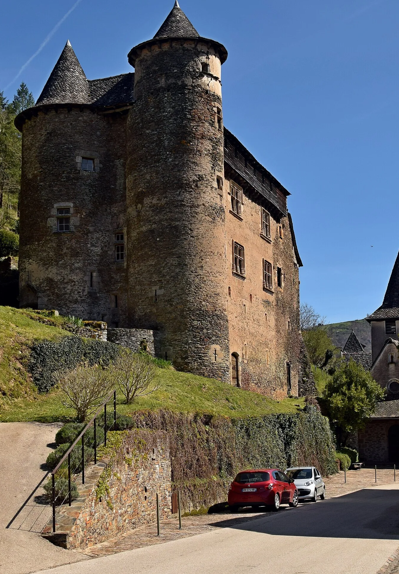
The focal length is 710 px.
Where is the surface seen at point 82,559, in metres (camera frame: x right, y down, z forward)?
(-2.00, 4.65, 11.77)

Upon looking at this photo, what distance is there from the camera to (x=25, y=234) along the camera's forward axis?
121 ft

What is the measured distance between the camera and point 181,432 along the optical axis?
21.4 meters

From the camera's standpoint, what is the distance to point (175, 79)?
1388 inches

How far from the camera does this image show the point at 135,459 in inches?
679

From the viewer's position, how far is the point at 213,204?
114 feet

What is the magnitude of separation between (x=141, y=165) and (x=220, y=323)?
8712mm

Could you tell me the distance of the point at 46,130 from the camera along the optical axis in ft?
122

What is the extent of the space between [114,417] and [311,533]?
224 inches

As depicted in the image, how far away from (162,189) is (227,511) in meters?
17.5

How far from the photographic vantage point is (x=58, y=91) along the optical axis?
37855 mm

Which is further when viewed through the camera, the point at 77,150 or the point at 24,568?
the point at 77,150

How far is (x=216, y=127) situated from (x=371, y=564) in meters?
27.5

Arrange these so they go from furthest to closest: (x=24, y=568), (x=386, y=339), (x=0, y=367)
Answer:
(x=386, y=339) → (x=0, y=367) → (x=24, y=568)

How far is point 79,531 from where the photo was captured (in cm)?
1286

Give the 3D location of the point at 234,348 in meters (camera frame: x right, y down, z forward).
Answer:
(1.82, 3.23, 36.98)

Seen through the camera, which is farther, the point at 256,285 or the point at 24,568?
the point at 256,285

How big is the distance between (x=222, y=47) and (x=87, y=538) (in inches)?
1131

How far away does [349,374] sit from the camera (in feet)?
154

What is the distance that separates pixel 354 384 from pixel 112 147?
2157 cm

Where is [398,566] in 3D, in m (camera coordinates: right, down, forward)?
(3.16, 4.44, 11.24)

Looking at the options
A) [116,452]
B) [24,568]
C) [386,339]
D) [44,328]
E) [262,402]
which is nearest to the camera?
[24,568]
